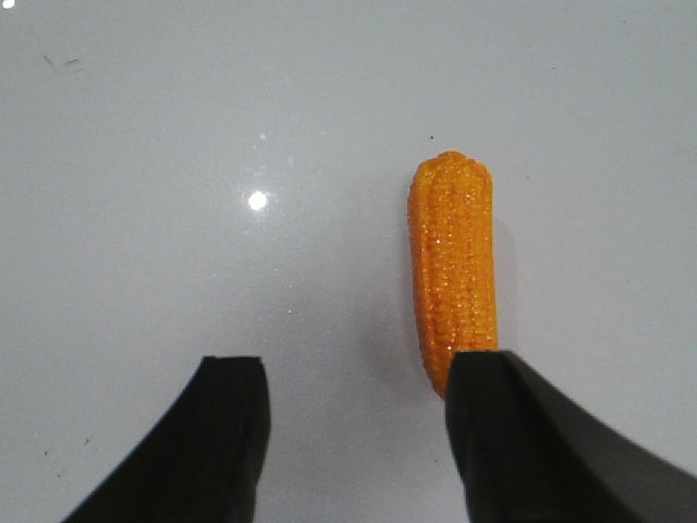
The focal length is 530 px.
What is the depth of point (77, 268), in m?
0.336
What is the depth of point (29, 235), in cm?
35.0
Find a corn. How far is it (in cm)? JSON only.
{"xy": [451, 233], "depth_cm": 27.3}
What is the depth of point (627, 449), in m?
0.077
